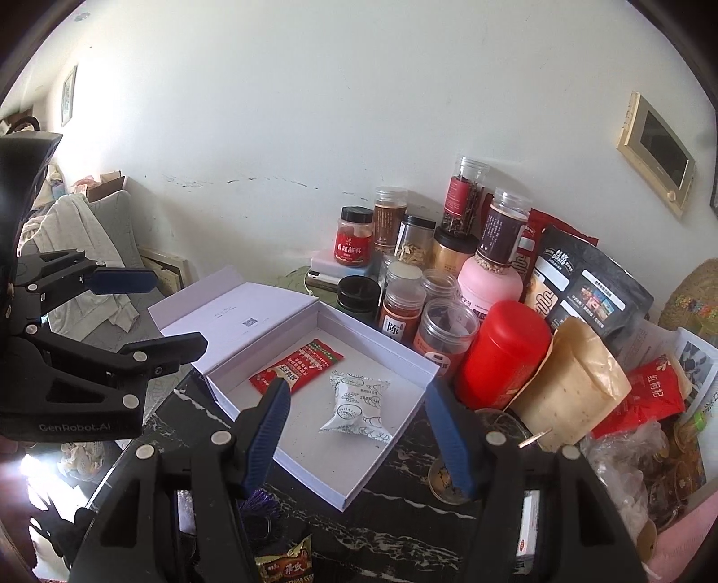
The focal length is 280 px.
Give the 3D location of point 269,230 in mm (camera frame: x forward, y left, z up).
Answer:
(633, 217, 195)

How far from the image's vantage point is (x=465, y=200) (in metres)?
0.41

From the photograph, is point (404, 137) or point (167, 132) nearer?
point (404, 137)

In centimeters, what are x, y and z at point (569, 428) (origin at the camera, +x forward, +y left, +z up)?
(26.2, -28.5, -15.9)

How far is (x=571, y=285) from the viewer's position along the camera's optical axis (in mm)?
306

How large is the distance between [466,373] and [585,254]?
0.847 ft

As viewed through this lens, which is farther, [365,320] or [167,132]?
[167,132]

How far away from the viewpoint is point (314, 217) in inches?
22.72

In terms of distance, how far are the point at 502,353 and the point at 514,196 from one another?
216 mm

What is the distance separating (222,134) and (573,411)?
873 mm

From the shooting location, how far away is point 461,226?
1.451 feet

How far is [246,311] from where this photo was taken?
0.44 m

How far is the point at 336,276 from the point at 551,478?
0.53 metres

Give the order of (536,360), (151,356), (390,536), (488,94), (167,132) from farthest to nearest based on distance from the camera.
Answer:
(167,132)
(488,94)
(536,360)
(390,536)
(151,356)

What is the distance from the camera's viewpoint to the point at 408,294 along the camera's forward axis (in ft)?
1.31

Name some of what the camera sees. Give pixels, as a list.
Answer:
- snack packet (285, 563)

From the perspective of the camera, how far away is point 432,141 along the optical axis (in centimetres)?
41.4

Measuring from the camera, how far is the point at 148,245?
0.84 metres
